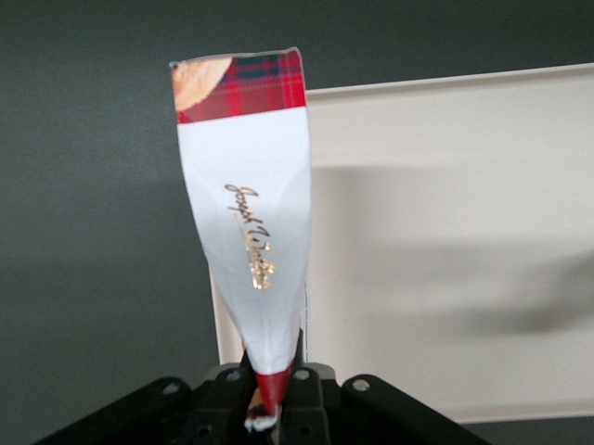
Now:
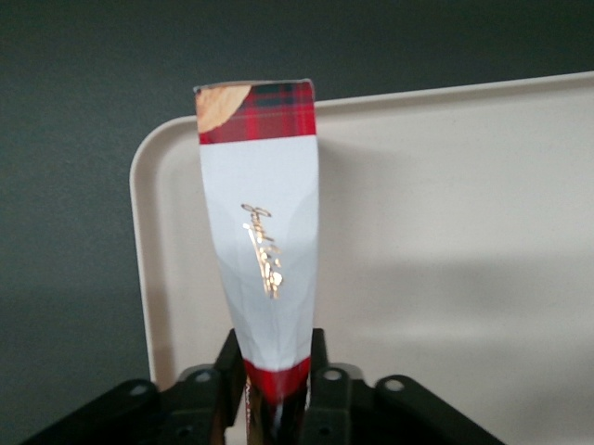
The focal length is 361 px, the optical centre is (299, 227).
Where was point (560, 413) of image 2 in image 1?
[495, 316]
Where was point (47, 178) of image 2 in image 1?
[132, 141]
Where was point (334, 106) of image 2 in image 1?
[343, 91]
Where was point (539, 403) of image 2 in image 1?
[481, 310]
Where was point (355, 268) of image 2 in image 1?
[354, 211]
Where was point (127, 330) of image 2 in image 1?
[191, 252]
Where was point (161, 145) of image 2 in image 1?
hidden
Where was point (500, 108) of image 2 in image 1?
[468, 95]
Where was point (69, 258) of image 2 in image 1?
[148, 200]
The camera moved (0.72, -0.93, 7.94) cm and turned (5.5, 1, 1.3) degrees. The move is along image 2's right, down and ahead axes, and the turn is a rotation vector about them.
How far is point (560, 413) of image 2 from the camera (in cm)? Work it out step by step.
In image 1: (495, 316)
Lens distortion: small
With the camera's turn undone = (495, 316) rotated by (-5.5, -1, -1.3) degrees = (495, 348)
Disparity in x = 495 - 560 = -65 px
Pixels from centre = 495 - 299 = 196 px
Depth = (focal length × move right - pixels from centre × move ahead) / disparity = (361 × 0.72 - 196 × 7.94) / (-65) = (259.92 - 1556.24) / (-65) = -1296.32 / (-65) = 19.9 cm
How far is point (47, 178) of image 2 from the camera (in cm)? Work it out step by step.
In image 1: (132, 141)
Lens distortion: small
With the camera's turn undone = (132, 141) rotated by (-5.5, -1, -1.3) degrees = (126, 180)
Disparity in x = 126 - 47 = 79 px
Pixels from centre = 126 - 299 = -173 px
Depth = (focal length × move right - pixels from centre × move ahead) / disparity = (361 × 0.72 - (-173) × 7.94) / 79 = (259.92 - (-1373.62)) / 79 = 1633.54 / 79 = 20.7 cm
